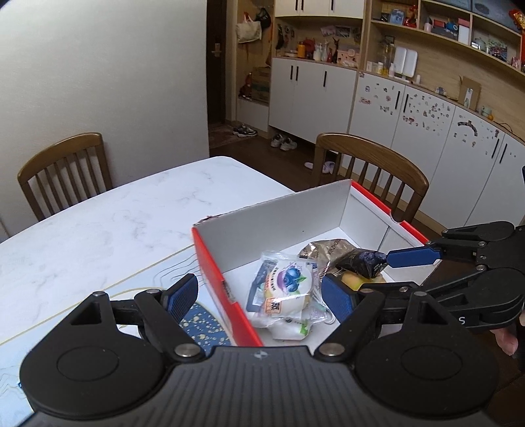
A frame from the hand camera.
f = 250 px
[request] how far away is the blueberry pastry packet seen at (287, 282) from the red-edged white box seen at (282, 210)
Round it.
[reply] 13cm
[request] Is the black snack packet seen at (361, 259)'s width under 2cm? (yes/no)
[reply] No
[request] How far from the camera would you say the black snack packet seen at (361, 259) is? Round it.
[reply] 30cm
